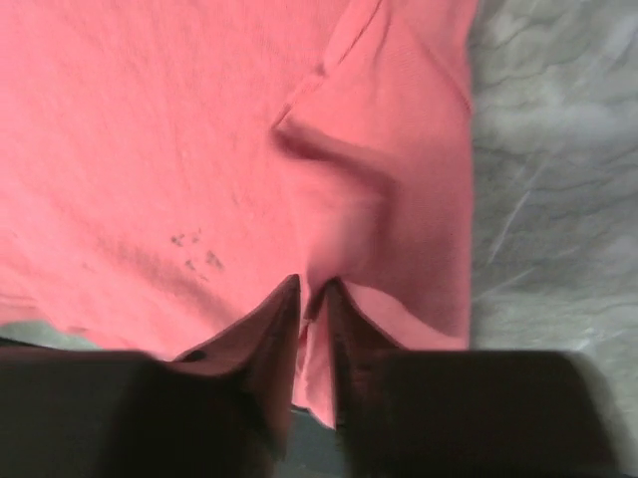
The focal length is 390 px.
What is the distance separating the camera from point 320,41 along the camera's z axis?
11.6 cm

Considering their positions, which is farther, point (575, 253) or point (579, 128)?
point (575, 253)

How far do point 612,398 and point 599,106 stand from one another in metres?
0.13

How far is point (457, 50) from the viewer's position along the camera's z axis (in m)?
0.11

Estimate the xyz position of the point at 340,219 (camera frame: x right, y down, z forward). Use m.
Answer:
(0.005, -0.006, 0.141)

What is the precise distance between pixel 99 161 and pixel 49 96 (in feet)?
0.10

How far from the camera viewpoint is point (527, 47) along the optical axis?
0.10m

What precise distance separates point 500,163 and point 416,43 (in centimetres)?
4.5

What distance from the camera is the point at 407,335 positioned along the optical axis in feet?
0.54

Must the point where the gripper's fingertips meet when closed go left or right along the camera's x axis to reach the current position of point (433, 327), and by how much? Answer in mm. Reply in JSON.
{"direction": "right", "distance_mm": 49}

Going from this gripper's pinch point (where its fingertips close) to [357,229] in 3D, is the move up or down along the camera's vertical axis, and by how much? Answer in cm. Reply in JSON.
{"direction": "up", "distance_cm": 2.1}

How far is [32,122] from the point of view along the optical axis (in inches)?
6.67

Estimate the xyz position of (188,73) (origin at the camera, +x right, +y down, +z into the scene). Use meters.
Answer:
(-0.048, -0.057, 0.134)

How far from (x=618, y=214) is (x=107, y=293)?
0.25 meters

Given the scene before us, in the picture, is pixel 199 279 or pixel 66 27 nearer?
pixel 66 27

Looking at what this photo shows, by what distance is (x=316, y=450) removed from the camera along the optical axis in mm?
258

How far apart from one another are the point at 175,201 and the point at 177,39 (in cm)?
6.7

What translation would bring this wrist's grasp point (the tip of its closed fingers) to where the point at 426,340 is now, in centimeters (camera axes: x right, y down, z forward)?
(4.7, 2.5, 1.6)

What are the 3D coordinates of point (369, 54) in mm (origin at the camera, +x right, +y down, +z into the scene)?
(12, -53, 112)

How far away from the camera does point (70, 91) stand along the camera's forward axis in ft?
0.50

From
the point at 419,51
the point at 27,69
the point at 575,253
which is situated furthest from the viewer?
the point at 27,69

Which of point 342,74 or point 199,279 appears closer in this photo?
point 342,74

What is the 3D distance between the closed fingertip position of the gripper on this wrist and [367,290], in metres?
0.02

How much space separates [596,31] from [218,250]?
0.15 metres

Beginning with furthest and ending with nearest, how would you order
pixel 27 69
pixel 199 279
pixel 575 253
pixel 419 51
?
pixel 199 279 > pixel 27 69 > pixel 575 253 > pixel 419 51

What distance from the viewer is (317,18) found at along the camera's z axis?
0.11 meters

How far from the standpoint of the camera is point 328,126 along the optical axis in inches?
5.05
